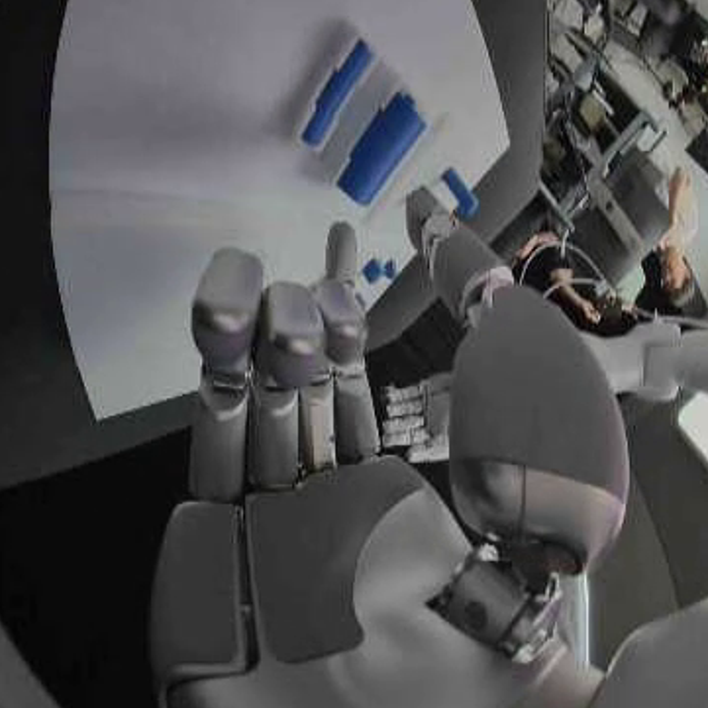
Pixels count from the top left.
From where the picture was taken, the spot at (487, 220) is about 45.1 centimetres away.
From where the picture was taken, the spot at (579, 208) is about 87.5 centimetres away.
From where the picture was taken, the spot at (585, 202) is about 83.9 centimetres away.
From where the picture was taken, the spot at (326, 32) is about 8.1 centimetres away.
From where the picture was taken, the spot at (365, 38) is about 9.1 centimetres away.
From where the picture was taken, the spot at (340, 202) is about 18.7 centimetres away.
